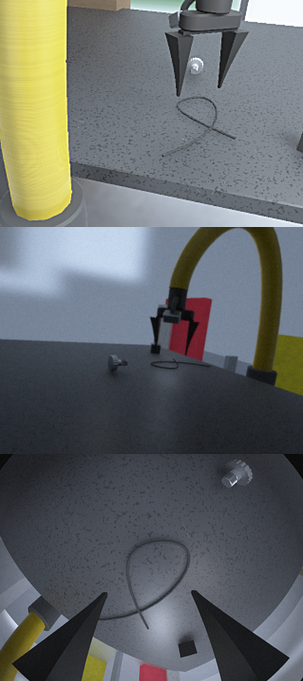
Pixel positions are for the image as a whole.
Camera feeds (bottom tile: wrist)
[request] Where is the block at <188, 651> relative to my fingertips, in my own frame in cm? Reply in plain English.
[reply] For the tool tip to get to the block at <188, 651>, move it 8.5 cm to the right, 16.3 cm down and 1.3 cm forward.
